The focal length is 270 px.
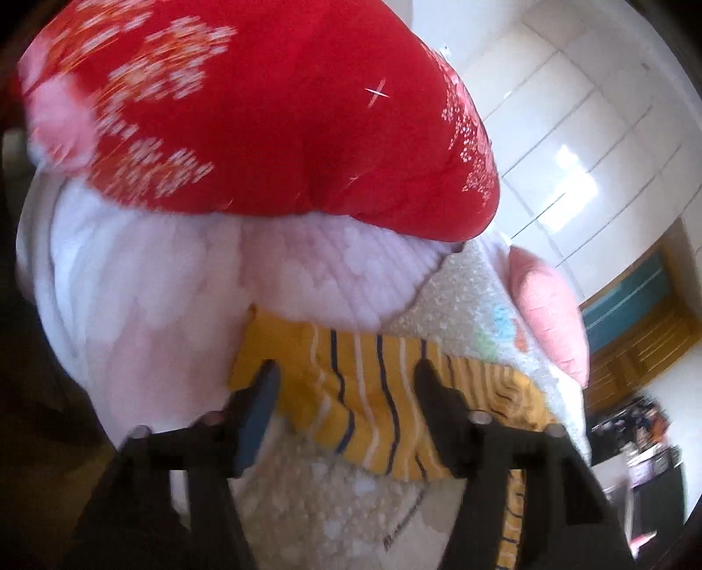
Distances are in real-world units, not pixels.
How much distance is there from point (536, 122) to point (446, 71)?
213.6 centimetres

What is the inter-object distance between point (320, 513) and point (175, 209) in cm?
23.2

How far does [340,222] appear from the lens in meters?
0.33

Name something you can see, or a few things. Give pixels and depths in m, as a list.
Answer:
- big red patterned pillow (272, 110): 0.136 m
- white fluffy blanket (145, 298): 0.134 m

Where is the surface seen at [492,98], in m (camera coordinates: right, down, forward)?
(1.151, -1.557, 1.497)

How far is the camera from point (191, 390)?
0.415 feet

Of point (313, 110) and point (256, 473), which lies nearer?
point (256, 473)

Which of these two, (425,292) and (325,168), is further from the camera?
(425,292)

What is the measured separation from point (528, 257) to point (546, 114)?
5.736 ft

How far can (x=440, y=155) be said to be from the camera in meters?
0.26

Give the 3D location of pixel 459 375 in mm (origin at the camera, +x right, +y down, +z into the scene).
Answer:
(124, 90, 274)

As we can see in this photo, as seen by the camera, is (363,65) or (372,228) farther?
(372,228)

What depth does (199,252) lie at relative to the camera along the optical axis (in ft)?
0.58

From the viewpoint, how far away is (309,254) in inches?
10.23

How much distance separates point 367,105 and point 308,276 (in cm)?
15.4

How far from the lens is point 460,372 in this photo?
278 mm

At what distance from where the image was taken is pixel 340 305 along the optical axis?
24.2cm

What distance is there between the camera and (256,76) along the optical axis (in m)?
0.11
